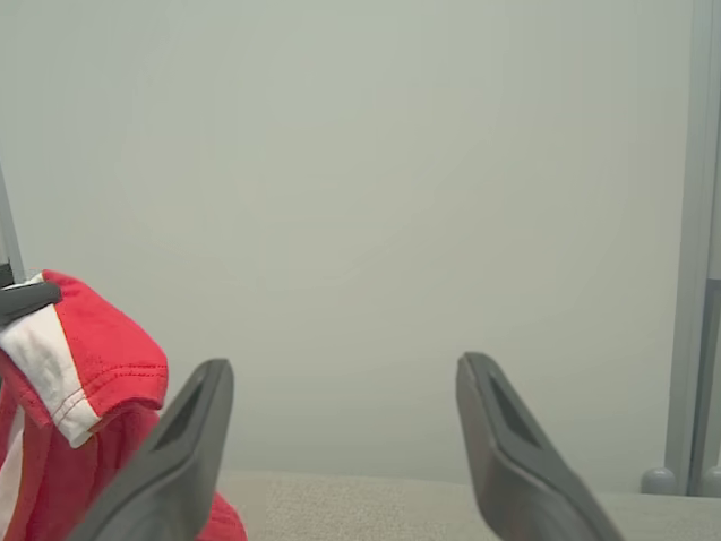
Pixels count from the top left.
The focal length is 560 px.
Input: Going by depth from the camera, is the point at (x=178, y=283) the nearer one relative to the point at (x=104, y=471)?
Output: No.
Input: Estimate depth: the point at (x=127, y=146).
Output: 0.798m.
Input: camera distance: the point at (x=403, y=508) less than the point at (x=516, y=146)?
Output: Yes.
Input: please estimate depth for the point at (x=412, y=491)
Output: 0.470m.
